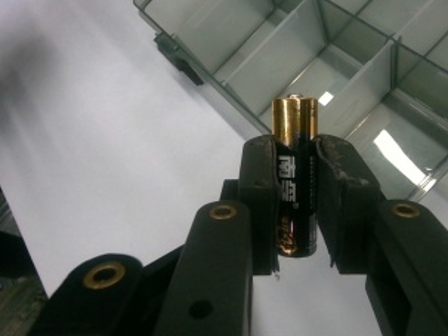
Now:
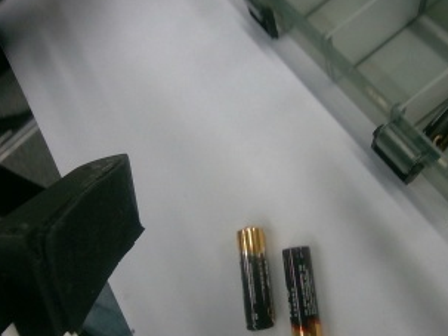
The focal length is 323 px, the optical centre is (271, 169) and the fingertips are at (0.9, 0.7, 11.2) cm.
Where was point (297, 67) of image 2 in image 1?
[222, 109]
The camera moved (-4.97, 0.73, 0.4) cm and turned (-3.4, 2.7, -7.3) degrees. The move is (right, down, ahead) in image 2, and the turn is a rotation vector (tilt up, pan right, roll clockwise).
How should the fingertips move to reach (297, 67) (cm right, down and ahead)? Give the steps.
In image 1: (222, 109)
Lens distortion: small
Without the rotation = (222, 109) rotated by (3.4, -2.7, 7.3) degrees = (215, 82)
Parallax in x = 215 - 297 = -82 px
Pixels from centre = 215 - 271 = -56 px
Depth = (focal length * move right - pixels from centre * move ahead) / parallax = (323 * (-4.97) - (-56) * 0.4) / (-82) = (-1605.31 - (-22.4)) / (-82) = -1582.91 / (-82) = 19.3 cm
Right of the camera = (x - centre x) * depth / focal length = (297 - 271) * 19.3 / 323 = 1.6 cm
Down from the camera = (y - centre y) * depth / focal length = (67 - 169) * 19.3 / 323 = -6.1 cm
Offset = (right, down, depth) - fingertips = (1.6, -6.1, 19.3) - (0.9, 0.7, 11.2) = (0.7, -6.8, 8.1) cm
Between the fingers? no
